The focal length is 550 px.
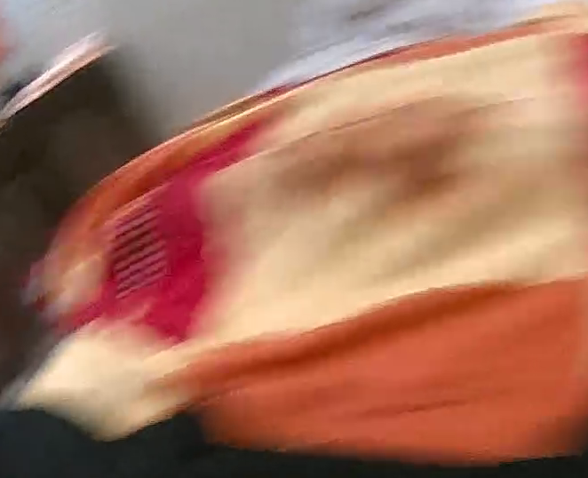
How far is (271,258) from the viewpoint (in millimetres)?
360

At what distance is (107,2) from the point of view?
1.645m

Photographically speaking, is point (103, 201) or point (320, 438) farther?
point (103, 201)

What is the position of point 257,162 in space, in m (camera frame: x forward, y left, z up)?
(0.383, 0.027, 0.054)

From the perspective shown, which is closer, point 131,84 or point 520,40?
point 520,40

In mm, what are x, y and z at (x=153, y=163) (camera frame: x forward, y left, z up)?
(717, 190, 107)

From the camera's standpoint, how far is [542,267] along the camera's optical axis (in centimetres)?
23.9

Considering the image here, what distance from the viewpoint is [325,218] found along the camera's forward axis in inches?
13.09

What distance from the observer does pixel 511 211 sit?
0.837 feet

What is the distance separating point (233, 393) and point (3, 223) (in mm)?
2341

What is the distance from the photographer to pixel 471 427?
19.8 centimetres

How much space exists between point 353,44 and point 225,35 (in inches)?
26.80

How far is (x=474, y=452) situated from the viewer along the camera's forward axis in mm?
187

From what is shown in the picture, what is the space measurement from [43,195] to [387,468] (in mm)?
2536

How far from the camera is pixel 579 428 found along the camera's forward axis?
16.9 cm

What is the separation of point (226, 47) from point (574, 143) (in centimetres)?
144.7

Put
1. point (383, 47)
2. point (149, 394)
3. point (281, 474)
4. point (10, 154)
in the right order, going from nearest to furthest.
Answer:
point (281, 474), point (149, 394), point (383, 47), point (10, 154)

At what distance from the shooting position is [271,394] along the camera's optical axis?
0.267 m

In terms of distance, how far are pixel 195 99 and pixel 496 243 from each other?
1.591 metres

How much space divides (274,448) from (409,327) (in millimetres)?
89

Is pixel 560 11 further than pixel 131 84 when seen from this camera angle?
No

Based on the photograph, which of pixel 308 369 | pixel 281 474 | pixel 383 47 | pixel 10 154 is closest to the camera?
pixel 281 474

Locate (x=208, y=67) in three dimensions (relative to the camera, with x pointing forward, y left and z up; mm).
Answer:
(1619, 281, 525)
